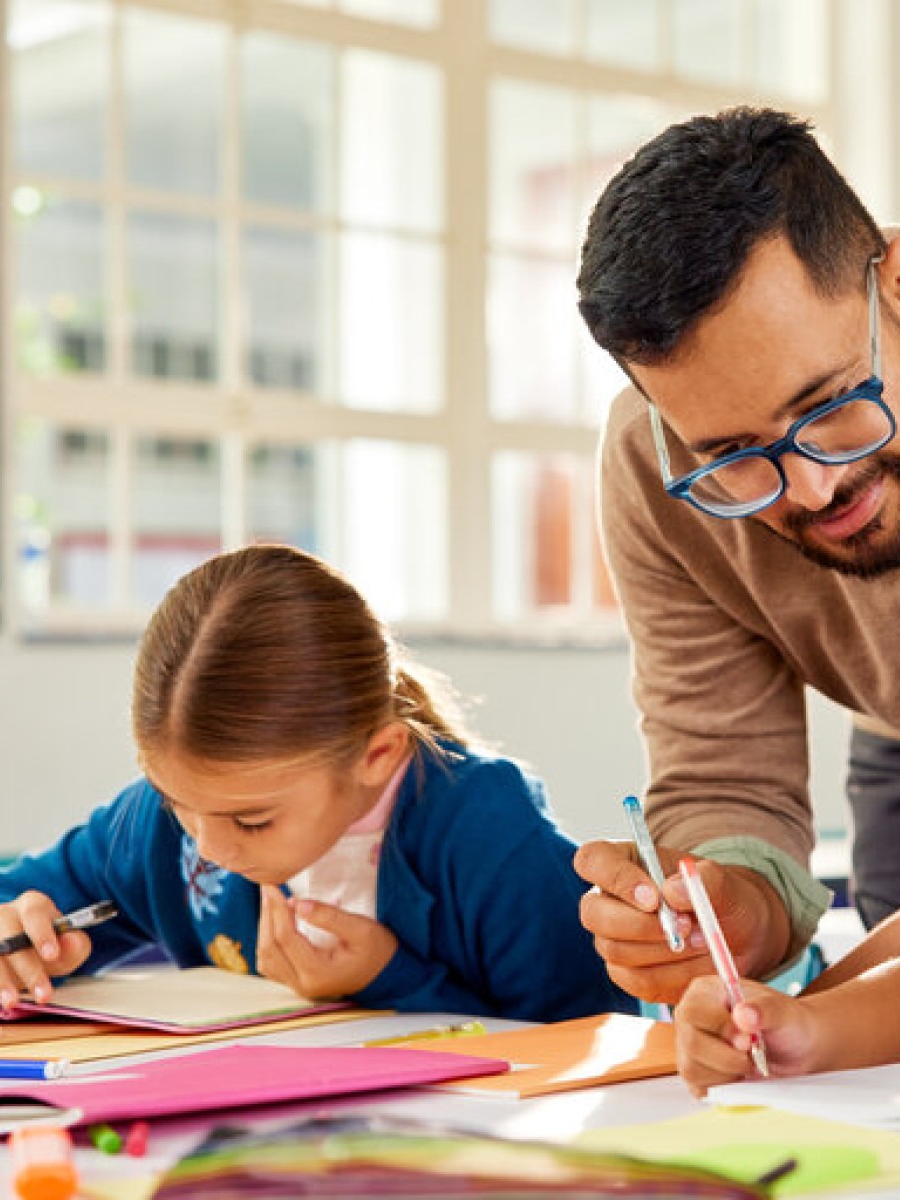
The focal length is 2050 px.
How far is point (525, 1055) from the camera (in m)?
1.268
